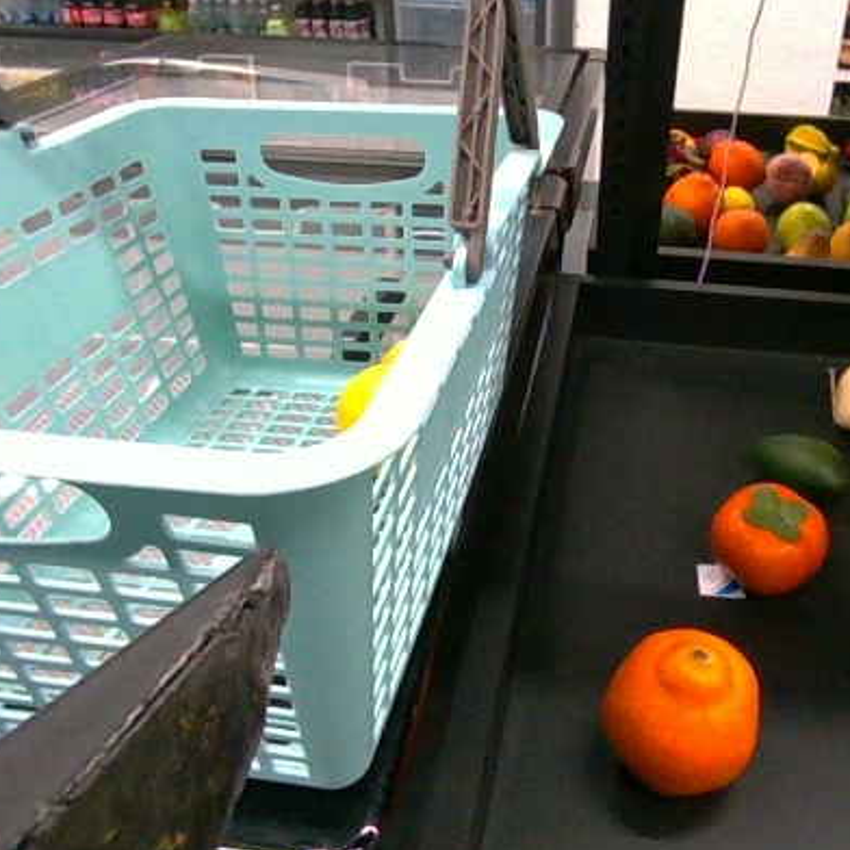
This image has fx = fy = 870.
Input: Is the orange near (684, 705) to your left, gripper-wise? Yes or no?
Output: No.
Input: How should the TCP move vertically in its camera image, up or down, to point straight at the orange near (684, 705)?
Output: down
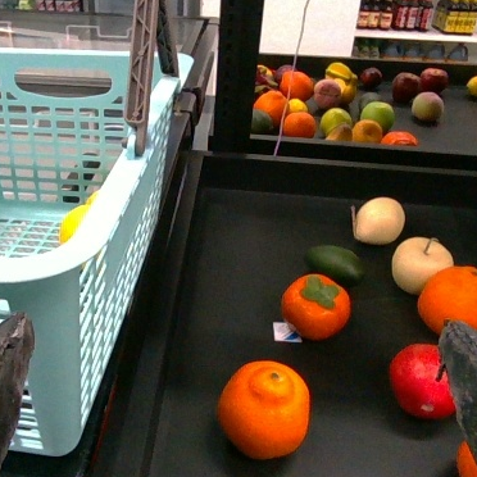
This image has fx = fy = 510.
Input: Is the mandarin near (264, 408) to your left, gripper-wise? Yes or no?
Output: No.
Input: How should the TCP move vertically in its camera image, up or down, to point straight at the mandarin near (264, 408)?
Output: down
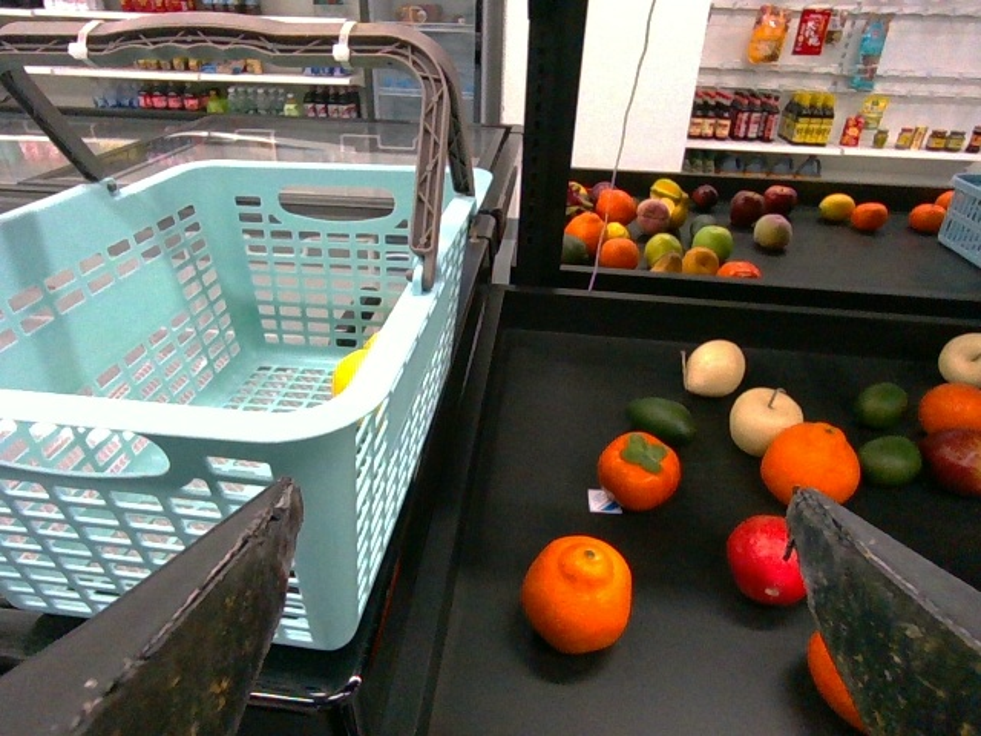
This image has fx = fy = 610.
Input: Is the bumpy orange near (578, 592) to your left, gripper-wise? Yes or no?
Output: No.
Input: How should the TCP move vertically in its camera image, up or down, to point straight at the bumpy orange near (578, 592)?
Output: down
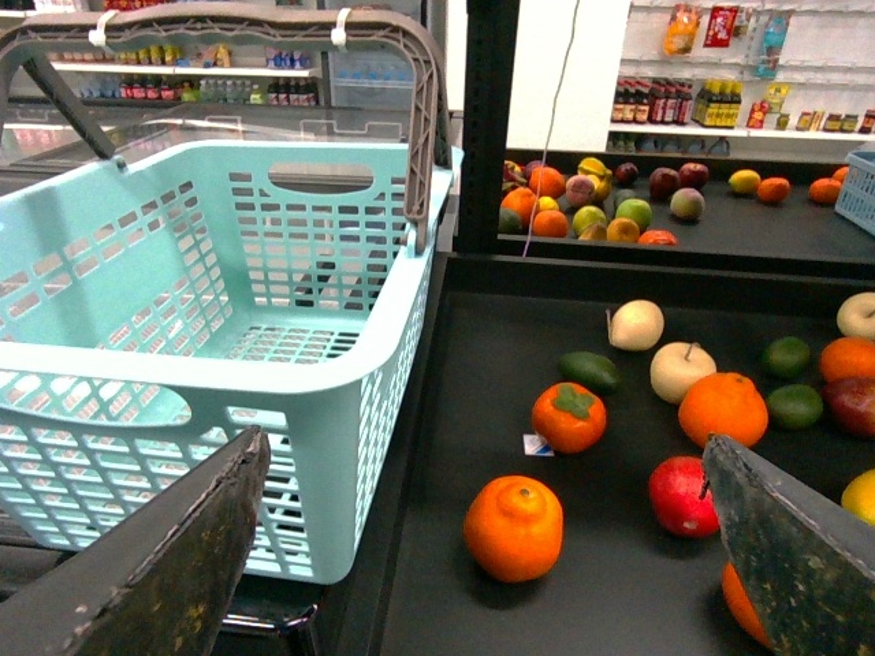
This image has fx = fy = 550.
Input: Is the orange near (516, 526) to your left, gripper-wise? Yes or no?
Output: No.
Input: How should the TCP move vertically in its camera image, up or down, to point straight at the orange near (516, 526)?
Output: down
